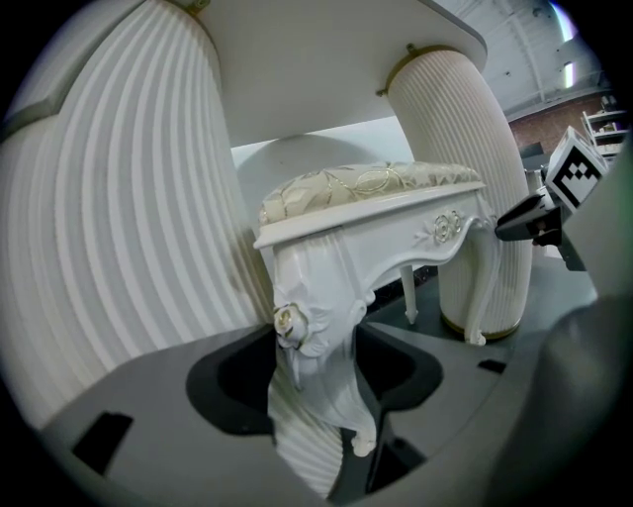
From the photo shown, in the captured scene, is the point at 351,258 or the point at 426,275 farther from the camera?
the point at 426,275

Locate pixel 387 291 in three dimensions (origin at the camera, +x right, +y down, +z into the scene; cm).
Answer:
(27.1, 14.7, 54.3)

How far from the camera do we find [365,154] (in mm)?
506

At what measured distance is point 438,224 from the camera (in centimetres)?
11.7

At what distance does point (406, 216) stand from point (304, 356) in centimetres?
12.0

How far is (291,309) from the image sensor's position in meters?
0.075

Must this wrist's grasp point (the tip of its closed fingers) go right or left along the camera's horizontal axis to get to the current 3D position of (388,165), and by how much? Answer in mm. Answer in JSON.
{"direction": "right", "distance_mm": 44}

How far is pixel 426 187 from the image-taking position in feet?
0.350

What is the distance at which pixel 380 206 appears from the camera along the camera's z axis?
0.089 meters

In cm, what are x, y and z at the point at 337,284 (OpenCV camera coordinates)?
(1.1, 1.7, 8.3)

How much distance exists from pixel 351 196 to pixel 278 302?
7.5 cm

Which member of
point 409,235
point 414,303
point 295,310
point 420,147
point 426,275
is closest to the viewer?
point 295,310

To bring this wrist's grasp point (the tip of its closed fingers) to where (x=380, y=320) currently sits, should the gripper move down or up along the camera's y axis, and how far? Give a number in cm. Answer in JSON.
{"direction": "down", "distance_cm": 18.0}

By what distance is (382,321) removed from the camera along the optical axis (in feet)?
1.547

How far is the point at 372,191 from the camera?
9.0cm

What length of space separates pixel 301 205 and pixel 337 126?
0.564 m

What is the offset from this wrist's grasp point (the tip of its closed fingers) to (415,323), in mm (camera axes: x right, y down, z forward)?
(311, 172, 299)

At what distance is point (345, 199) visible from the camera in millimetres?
85

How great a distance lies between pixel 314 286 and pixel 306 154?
539 mm

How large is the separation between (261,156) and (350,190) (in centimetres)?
51.4

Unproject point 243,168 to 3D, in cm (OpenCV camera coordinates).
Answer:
(-25.2, -29.1, 44.0)

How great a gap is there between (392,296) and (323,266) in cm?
57.0

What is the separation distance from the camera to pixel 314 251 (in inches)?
3.12

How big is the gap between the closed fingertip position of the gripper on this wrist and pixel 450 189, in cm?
17.2

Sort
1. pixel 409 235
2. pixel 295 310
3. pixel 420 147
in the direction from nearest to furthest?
pixel 295 310, pixel 409 235, pixel 420 147

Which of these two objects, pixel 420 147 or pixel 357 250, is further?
pixel 420 147

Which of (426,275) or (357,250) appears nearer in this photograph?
(357,250)
